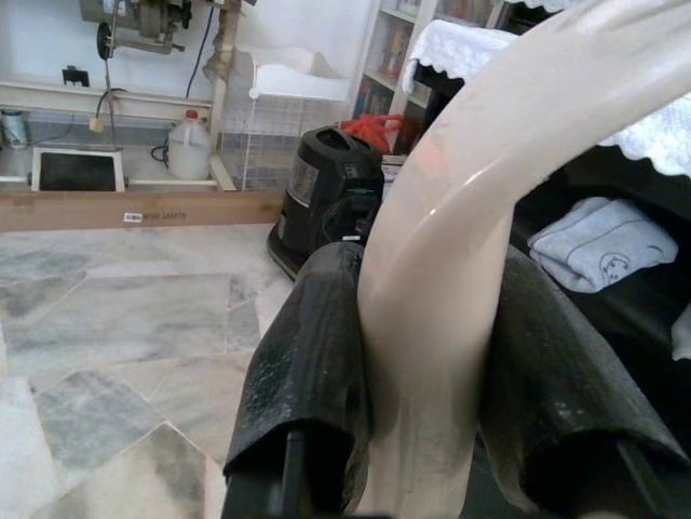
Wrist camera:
Which one is more in the foreground, pixel (350, 172) or pixel (150, 209)? Use a full sentence.

Out of pixel (350, 172) and pixel (150, 209), closest to the camera is pixel (350, 172).

Pixel (230, 311) farther than pixel (343, 284) by (cm)? Use a full sentence.

Relative to pixel (343, 284), pixel (230, 311) is further back by 106.9 cm.

I'd like the distance from the camera to pixel (136, 460). Give it in cm. Use a full sentence.

Pixel (136, 460) has a depth from the camera of 78.9 cm.

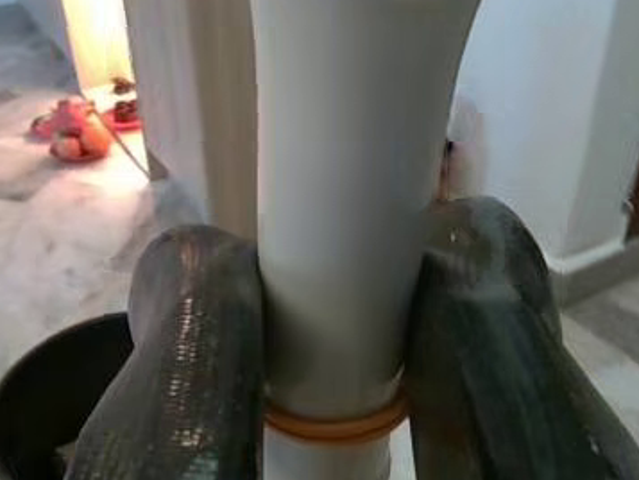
Which one is more in the foreground, pixel (326, 156) or pixel (306, 405)? Use a full sentence.

Out of pixel (326, 156) and pixel (306, 405), closest to the camera is pixel (326, 156).

Pixel (586, 135) farther than pixel (373, 133) by (cm)? Use a full sentence.

Relative to pixel (373, 133), pixel (586, 135) is further back by 103.8 cm.

I'd like the distance from the camera to pixel (604, 140). Give it in cm. Use a full sentence.

Pixel (604, 140) has a depth from the camera of 112.8 cm.

